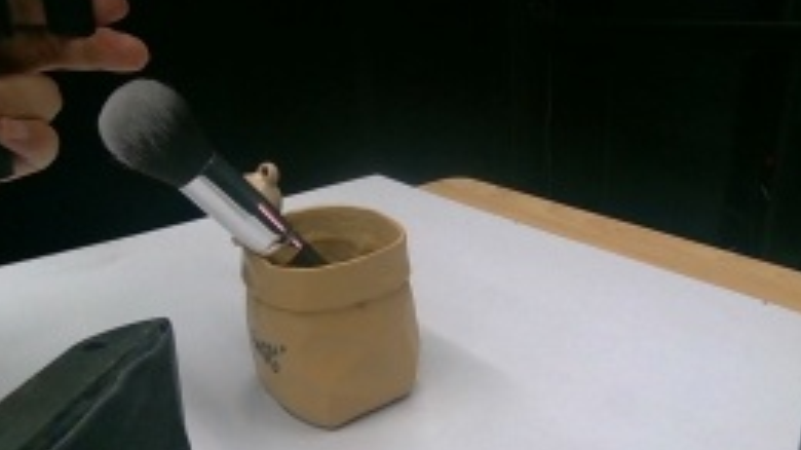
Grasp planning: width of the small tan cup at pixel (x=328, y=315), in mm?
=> 70 mm wide.
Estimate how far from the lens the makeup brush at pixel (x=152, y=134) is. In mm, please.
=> About 235 mm from the camera.
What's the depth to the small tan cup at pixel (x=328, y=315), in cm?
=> It's roughly 27.0 cm from the lens.
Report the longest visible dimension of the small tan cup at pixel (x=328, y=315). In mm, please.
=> I make the small tan cup at pixel (x=328, y=315) about 104 mm.
